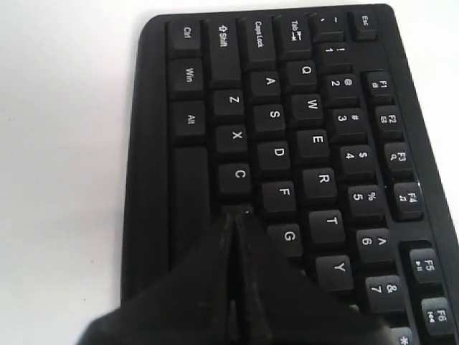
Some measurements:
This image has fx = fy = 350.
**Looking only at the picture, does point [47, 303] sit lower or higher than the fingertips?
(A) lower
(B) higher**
(A) lower

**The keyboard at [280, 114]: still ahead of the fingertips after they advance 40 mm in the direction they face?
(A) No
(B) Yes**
(B) Yes

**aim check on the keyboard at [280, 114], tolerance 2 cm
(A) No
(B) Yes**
(A) No

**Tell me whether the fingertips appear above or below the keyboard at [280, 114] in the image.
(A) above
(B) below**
(B) below

